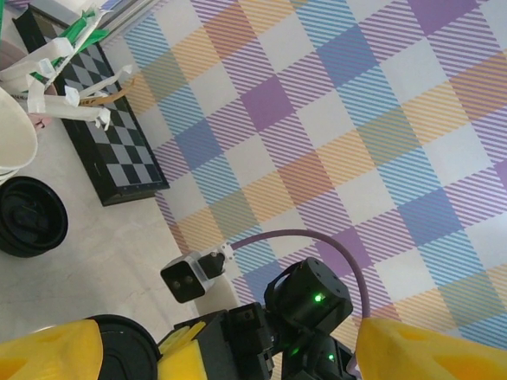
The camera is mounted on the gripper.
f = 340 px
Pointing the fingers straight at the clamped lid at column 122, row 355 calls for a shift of 7.4 centimeters left and 12.8 centimeters down.
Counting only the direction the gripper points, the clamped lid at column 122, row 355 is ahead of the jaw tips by 10.4 centimeters.
